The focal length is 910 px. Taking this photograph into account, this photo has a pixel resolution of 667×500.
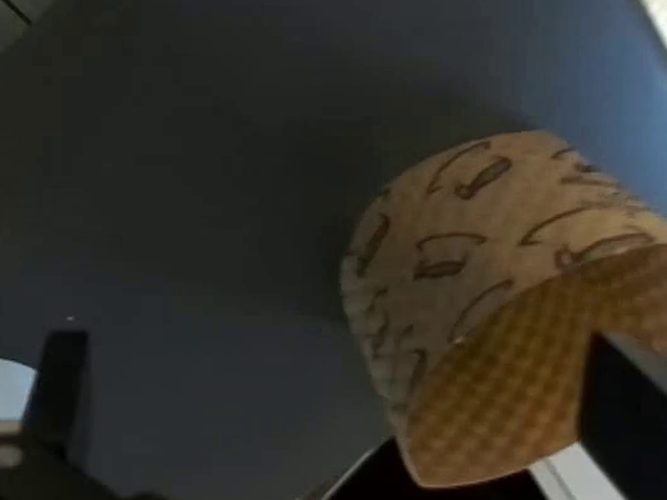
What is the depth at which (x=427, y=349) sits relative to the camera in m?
0.232

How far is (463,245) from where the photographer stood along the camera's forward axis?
23.9 centimetres

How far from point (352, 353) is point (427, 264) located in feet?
0.254

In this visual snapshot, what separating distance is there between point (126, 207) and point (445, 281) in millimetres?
87

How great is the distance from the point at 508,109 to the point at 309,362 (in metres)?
0.103

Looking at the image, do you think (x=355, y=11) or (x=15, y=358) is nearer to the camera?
(x=355, y=11)

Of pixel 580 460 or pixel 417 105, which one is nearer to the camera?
pixel 417 105

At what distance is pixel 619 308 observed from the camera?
268 millimetres

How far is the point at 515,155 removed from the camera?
0.863 ft

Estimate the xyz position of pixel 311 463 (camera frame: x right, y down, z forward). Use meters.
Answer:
(-0.009, 0.079, 0.343)

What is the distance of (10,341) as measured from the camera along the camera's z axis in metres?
0.263

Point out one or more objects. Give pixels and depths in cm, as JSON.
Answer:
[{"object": "brown cup", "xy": [499, 288], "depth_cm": 22.5}]

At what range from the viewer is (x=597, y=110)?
28.0cm

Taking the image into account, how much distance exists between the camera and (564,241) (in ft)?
0.755

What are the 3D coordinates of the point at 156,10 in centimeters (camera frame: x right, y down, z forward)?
(-4.2, -5.7, 21.5)

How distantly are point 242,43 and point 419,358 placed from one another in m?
0.090

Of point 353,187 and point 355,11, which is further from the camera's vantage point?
point 353,187

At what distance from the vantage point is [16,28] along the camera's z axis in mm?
332
